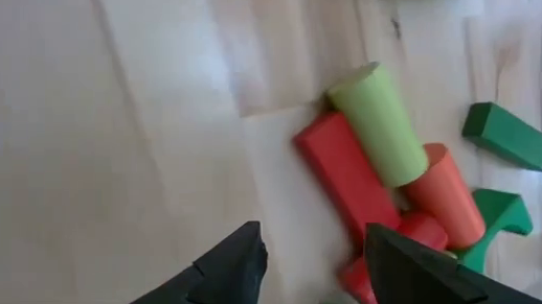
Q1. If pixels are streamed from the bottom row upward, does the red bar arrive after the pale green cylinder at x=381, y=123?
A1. no

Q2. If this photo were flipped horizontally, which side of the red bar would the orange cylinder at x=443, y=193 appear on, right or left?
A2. left

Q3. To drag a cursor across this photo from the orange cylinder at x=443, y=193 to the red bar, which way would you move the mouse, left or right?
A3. left

